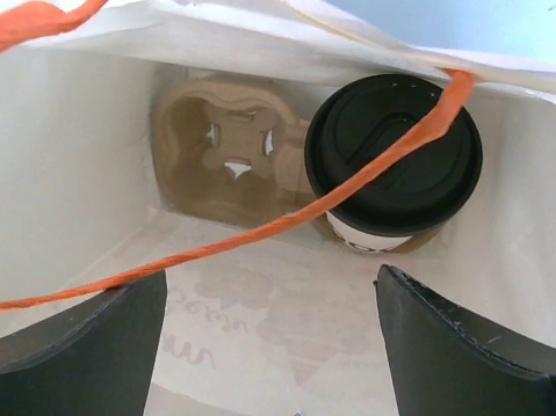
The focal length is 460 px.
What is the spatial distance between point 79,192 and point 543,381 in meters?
0.233

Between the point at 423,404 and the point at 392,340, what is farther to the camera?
the point at 392,340

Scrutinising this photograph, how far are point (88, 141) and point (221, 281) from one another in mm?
105

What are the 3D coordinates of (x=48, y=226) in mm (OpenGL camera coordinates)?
(-112, -9, -220)

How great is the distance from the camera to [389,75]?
0.236 m

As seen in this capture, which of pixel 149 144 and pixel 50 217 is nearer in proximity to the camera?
pixel 50 217

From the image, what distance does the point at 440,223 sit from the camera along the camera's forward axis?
0.224 m

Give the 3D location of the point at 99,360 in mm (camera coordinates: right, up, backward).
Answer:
(-37, -31, -92)

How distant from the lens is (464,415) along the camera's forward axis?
8.6 cm

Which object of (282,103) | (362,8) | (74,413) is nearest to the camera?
(74,413)

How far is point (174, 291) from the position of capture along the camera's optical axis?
24.7 centimetres

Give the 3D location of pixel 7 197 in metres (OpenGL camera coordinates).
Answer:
(-0.115, 0.004, -0.192)

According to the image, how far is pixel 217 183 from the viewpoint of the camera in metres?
0.352

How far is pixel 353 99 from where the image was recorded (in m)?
0.232

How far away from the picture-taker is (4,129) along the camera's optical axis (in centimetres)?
18.6

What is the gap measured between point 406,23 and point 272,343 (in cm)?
24.1

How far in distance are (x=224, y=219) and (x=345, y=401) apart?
0.189 meters

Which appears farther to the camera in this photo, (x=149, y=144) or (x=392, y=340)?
(x=149, y=144)

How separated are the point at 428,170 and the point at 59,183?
0.181 m

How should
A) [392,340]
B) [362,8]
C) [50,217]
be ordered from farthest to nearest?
[362,8], [50,217], [392,340]

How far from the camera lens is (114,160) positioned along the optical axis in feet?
0.895

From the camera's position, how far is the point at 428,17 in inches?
12.55

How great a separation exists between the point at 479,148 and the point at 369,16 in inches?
6.07
